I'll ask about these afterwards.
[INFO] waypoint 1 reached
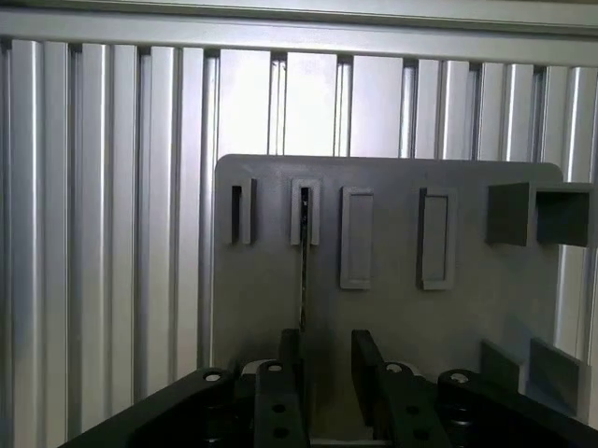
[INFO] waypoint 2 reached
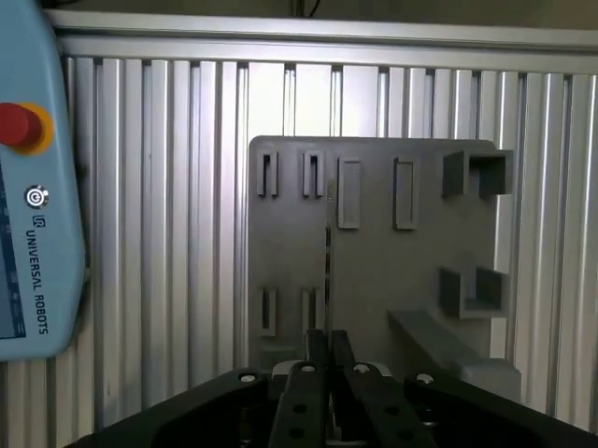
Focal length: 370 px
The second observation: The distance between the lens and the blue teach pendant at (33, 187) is 267 mm.
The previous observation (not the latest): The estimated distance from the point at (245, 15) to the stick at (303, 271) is 157 mm.
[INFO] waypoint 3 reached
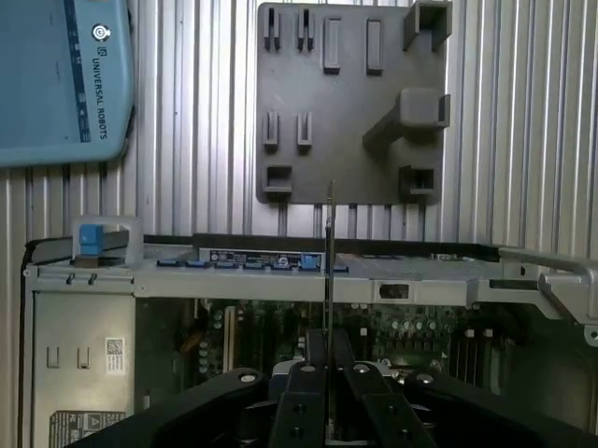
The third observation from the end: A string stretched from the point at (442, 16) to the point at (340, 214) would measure 134 mm.
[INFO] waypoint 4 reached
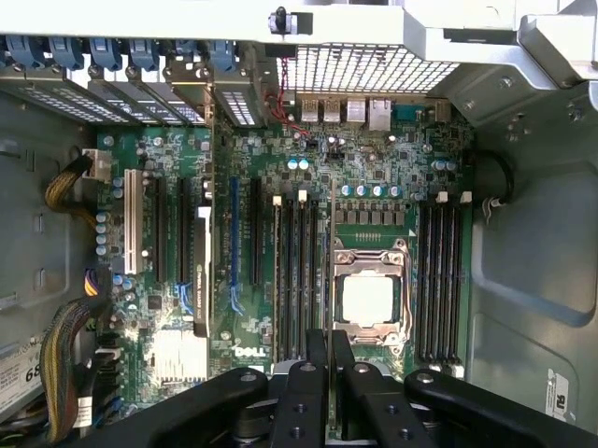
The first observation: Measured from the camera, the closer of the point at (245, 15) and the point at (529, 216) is the point at (529, 216).
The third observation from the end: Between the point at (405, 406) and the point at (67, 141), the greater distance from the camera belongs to the point at (67, 141).
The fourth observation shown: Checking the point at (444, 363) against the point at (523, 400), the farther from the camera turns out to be the point at (444, 363).
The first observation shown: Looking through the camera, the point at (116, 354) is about 223 mm away.
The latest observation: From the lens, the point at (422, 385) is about 98 mm away.
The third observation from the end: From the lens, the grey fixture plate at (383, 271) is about 307 mm away.
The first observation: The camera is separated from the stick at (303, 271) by 212 mm.
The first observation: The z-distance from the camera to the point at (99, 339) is 222 mm.
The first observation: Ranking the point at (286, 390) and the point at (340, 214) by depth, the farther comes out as the point at (340, 214).
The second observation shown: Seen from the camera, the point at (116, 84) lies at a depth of 303 mm.
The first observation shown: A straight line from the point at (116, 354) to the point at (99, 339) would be 14 mm long.
